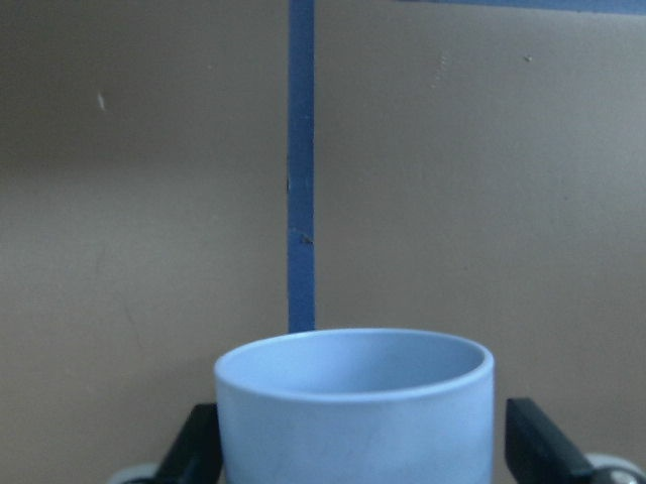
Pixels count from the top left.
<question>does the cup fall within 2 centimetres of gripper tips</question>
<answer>No.</answer>
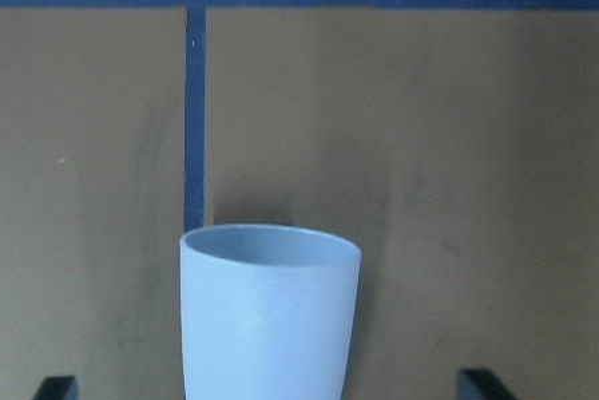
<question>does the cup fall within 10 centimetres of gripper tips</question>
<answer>Yes.</answer>
